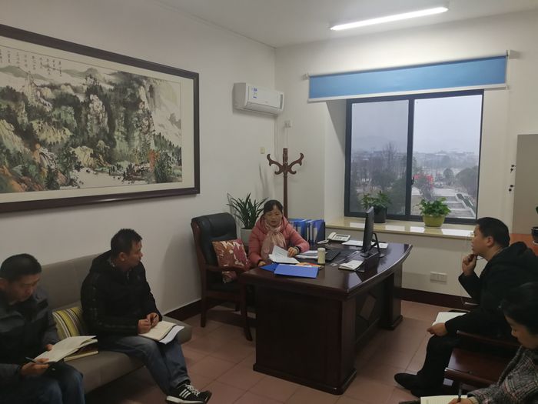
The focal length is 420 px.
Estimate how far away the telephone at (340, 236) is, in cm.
446.3
